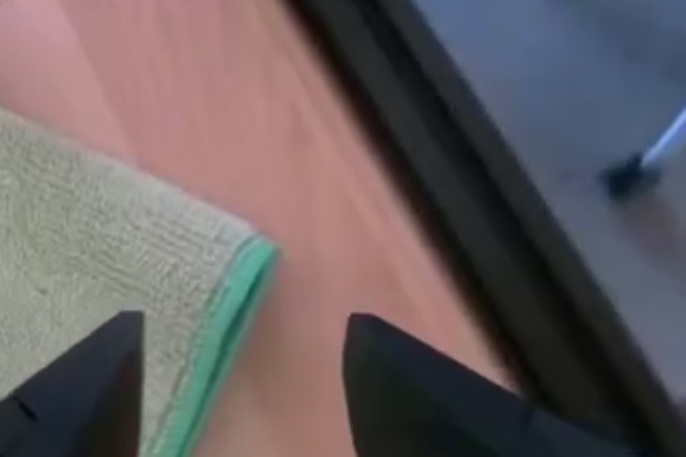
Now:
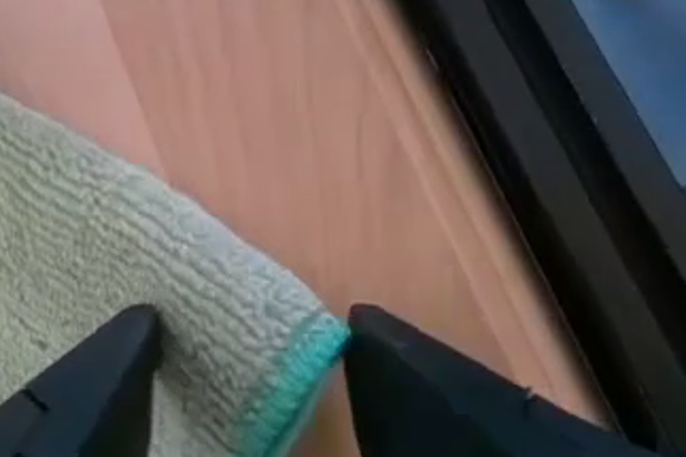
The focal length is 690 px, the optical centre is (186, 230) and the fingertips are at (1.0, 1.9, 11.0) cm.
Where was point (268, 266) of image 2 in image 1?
[214, 212]
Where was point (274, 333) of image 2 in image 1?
[221, 253]
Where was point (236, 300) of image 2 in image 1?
[192, 236]
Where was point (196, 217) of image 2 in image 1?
[158, 182]
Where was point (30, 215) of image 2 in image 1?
[32, 193]
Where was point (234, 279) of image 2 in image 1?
[189, 222]
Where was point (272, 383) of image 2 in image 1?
[225, 283]
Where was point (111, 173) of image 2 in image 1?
[92, 156]
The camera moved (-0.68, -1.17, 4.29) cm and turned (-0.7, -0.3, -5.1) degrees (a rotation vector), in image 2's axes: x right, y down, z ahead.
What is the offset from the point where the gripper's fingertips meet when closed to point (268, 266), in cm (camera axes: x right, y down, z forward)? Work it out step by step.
Same point in image 1: (214, 212)
Lens distortion: small
Without the rotation = (214, 212) rotated by (0.7, 0.3, 5.1) degrees = (219, 206)
Disparity in y = 206 - 266 = -60 px
Pixels from centre = 206 - 230 = -24 px
Depth = (focal length * move down - pixels from centre * move ahead) / disparity = (690 * (-1.17) - (-24) * 4.29) / (-60) = (-807.3 - (-102.96)) / (-60) = -704.34 / (-60) = 11.7 cm
Right of the camera = (x - centre x) * depth / focal length = (268 - 186) * 11.7 / 690 = 1.4 cm
Down from the camera = (y - centre y) * depth / focal length = (266 - 230) * 11.7 / 690 = 0.6 cm
From the fingertips = (right, down, depth) - fingertips = (1.4, 0.6, 11.7) - (1.0, 1.9, 11.0) = (0.4, -1.3, 0.7) cm
Between the fingers? maybe
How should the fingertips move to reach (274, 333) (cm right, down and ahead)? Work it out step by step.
Same point in image 1: (221, 253)
Lens distortion: small
Without the rotation = (221, 253) rotated by (0.7, 0.3, 5.1) degrees = (223, 248)
Disparity in y = 248 - 333 = -85 px
Pixels from centre = 248 - 230 = 18 px
Depth = (focal length * move down - pixels from centre * move ahead) / disparity = (690 * (-1.17) - 18 * 4.29) / (-85) = (-807.3 - 77.22) / (-85) = -884.52 / (-85) = 10.4 cm
Right of the camera = (x - centre x) * depth / focal length = (274 - 186) * 10.4 / 690 = 1.3 cm
Down from the camera = (y - centre y) * depth / focal length = (333 - 230) * 10.4 / 690 = 1.6 cm
From the fingertips = (right, down, depth) - fingertips = (1.3, 1.6, 10.4) - (1.0, 1.9, 11.0) = (0.3, -0.3, -0.6) cm
Between the fingers? yes
